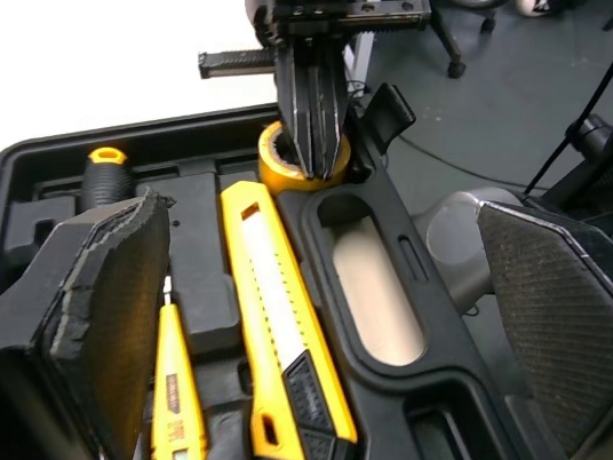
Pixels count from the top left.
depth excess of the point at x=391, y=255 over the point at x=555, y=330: 13.9 centimetres
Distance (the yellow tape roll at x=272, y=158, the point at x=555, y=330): 17.9 centimetres
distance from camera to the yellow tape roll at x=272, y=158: 23.4 centimetres
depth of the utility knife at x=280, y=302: 19.8 centimetres
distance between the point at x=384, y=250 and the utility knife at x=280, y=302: 6.1 centimetres
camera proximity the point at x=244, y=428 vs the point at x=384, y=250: The point at x=244, y=428
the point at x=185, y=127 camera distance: 25.0 centimetres
